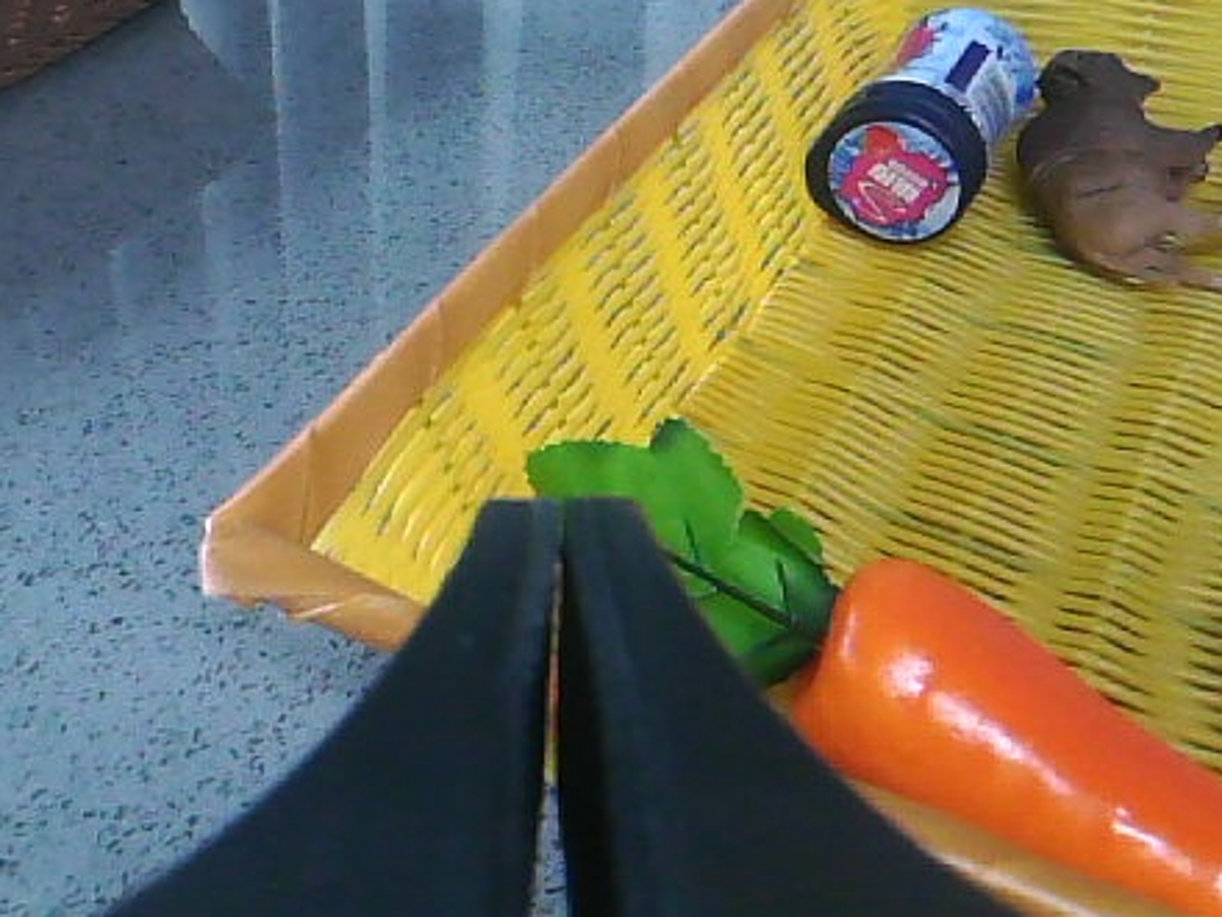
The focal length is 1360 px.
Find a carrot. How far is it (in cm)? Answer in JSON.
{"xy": [934, 701], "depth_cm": 22.9}
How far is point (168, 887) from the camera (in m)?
0.06
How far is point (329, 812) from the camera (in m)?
0.07
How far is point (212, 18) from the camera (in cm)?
56.8
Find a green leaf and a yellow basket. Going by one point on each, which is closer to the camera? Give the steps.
Green leaf: at (748, 562), depth ≈ 26.3 cm
Yellow basket: at (1137, 465), depth ≈ 34.3 cm
Depths: 26.3 < 34.3
Closer: green leaf
